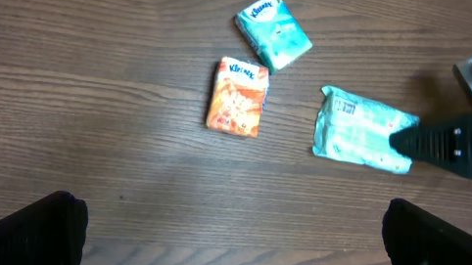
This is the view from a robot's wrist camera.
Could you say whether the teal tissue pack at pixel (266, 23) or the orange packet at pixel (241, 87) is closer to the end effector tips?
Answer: the orange packet
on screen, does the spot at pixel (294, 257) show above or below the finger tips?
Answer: below
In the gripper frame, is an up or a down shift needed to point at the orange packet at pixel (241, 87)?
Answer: down
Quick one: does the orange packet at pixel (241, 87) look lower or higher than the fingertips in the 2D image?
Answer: higher
